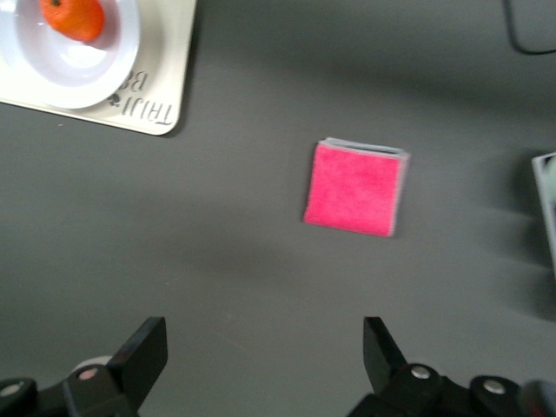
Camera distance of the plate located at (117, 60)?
48.5 cm.

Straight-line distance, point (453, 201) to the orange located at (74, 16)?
56.6 cm.

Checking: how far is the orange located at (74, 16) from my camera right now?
44.1 cm.

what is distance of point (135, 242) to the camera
53.4 cm.

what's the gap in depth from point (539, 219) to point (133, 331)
11.3 cm.

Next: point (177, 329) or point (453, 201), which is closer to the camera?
Point (453, 201).

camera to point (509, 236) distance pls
45.4 cm.

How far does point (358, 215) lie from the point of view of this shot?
46.0 cm.

